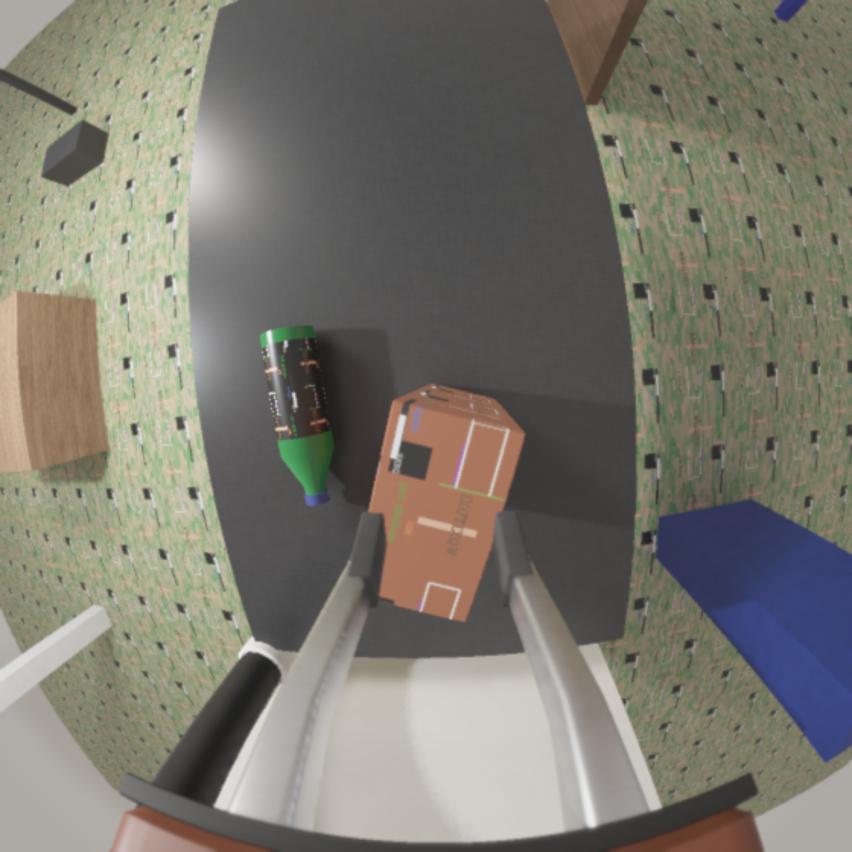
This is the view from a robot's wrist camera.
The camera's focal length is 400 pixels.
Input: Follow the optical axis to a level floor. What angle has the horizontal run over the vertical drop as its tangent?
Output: 10 degrees
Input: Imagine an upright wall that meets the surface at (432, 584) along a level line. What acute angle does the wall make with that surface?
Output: 90 degrees
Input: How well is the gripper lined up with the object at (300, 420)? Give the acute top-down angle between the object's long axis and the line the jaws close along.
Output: 82 degrees
